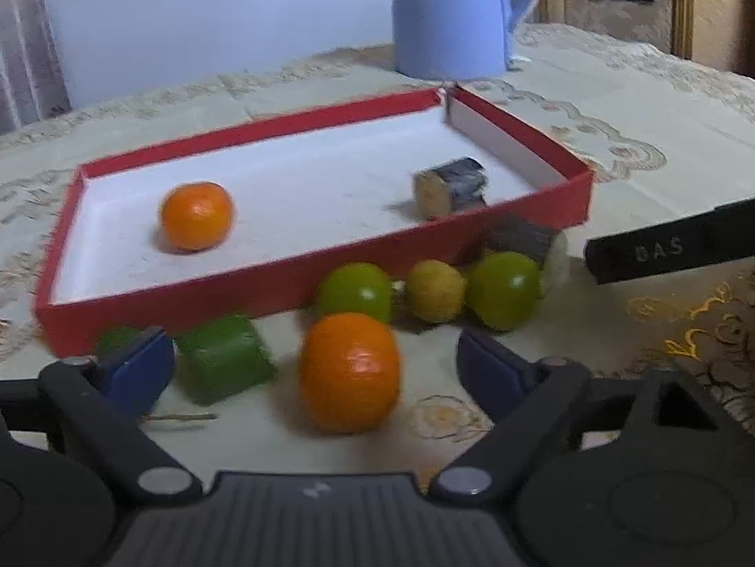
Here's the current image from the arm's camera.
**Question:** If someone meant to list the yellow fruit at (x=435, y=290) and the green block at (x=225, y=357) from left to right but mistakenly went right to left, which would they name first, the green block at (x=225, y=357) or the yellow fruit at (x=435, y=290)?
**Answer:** the yellow fruit

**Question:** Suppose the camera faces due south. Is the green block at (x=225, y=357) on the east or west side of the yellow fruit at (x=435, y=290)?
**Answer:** east

